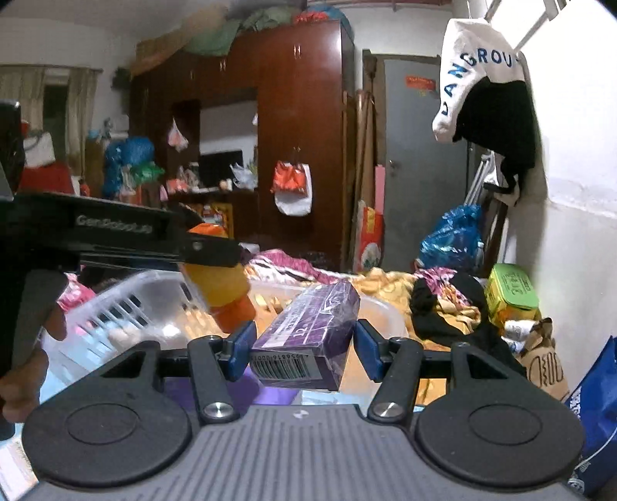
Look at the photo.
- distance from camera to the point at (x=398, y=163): 2.36 m
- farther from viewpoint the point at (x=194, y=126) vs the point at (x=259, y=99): the point at (x=194, y=126)
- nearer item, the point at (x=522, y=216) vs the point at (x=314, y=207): the point at (x=522, y=216)
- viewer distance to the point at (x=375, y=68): 2.29 m
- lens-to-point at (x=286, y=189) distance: 2.37 m
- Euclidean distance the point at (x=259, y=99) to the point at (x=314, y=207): 1.11 m
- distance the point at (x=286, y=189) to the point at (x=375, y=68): 1.51 m
